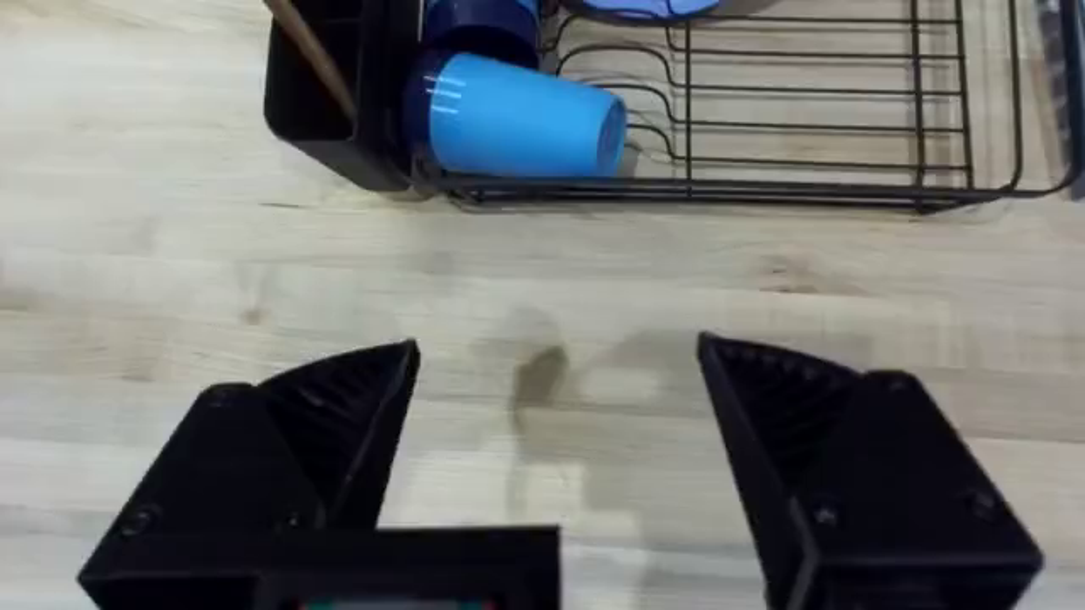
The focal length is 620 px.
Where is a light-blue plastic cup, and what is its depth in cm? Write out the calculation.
Pixel: (506, 121)
Endpoints: (406, 99), (621, 152)
Apparent size = sqrt((621 - 406)**2 + (152 - 99)**2) = 221 px
Real size ~ 13.2 cm
Depth = focal length * real size / apparent size = 620 * 13.2 / 221 = 37.0 cm
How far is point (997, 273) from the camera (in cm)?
42.9
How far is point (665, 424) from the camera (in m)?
0.42
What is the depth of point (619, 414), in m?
0.43
